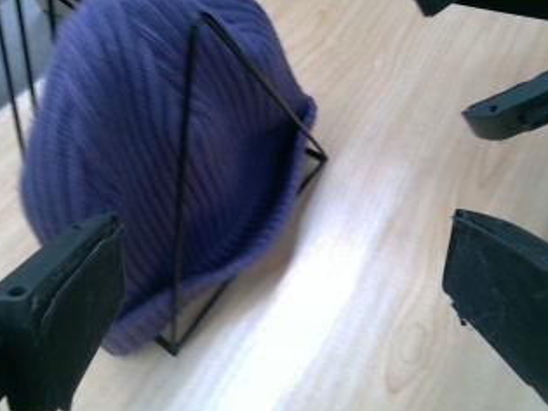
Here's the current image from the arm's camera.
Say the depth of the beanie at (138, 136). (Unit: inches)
roughly 6.1 in
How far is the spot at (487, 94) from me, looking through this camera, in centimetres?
roughly 34.2 cm
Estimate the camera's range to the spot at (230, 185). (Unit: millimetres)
roughly 231 mm
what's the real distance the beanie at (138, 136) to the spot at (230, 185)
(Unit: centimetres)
roughly 8.3 cm
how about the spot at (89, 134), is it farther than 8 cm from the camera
yes
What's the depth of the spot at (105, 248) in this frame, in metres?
roughly 0.082 m
